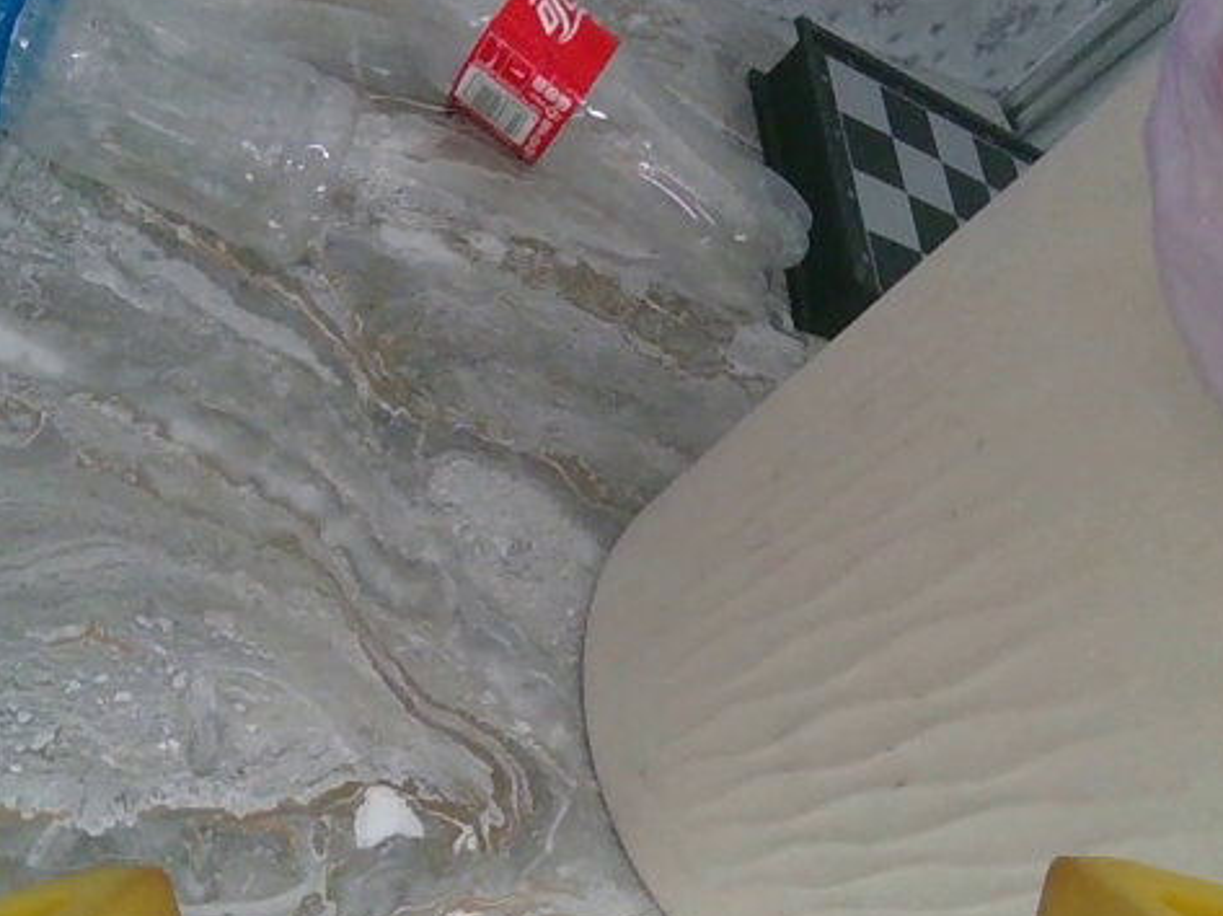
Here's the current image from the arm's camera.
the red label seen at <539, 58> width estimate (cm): 4.6
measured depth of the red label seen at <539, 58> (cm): 39.8
